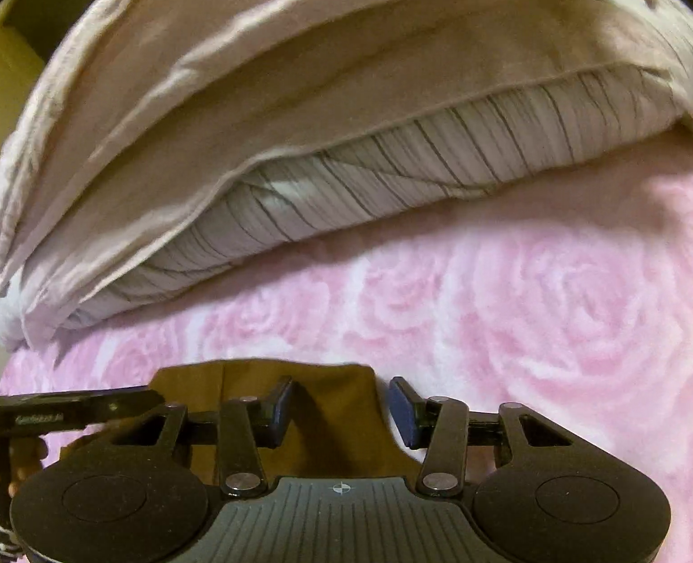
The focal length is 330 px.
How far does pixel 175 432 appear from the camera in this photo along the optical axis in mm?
69

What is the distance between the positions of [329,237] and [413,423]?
0.345ft

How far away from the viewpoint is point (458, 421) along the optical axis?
7.8 centimetres

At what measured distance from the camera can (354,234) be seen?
16.2 cm

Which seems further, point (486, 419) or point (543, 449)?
point (486, 419)

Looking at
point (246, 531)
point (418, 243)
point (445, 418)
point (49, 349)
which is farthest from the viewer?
point (49, 349)

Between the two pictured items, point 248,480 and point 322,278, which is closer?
point 248,480

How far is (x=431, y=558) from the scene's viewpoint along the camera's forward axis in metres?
0.036

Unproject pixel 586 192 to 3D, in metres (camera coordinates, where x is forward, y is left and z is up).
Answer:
(0.113, -0.101, 0.039)

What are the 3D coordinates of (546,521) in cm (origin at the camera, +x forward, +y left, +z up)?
(3.9, -3.5, -4.0)

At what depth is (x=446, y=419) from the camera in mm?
79

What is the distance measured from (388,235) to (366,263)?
0.016 meters

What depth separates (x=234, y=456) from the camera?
0.063 metres

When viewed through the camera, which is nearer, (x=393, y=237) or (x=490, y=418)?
(x=490, y=418)

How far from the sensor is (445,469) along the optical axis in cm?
5.9

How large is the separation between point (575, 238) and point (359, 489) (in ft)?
0.377

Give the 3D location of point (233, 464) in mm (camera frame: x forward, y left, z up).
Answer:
(60, 23, -37)

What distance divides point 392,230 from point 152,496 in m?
0.135

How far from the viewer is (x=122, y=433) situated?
0.065 m

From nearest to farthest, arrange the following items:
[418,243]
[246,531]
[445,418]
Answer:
[246,531]
[445,418]
[418,243]

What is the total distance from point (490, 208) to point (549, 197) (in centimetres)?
2.8

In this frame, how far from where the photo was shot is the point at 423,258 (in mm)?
140

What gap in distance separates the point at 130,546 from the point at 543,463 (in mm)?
79
